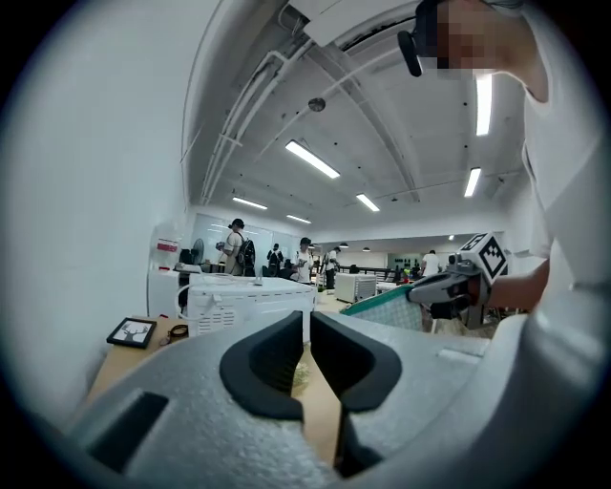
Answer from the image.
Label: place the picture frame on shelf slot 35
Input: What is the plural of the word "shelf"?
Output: Shelves
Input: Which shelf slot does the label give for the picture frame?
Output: The label says the picture frame goes on shelf slot 35.
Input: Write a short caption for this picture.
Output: A fisheye view from a gripper in a busy white room with people working in the background.
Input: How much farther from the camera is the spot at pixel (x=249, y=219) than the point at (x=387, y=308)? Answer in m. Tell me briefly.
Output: Something like 5.28 m.
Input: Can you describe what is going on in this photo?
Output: A wide, round-edged view looks past a gripper's black fingers into a large white room with strip lights and exposed pipes on the ceiling. A person on the right, with their face blurred, has another gripper with a black-and-white marker near a green item. Several other people are standing further back, and a white appliance and a framed picture are on the left.
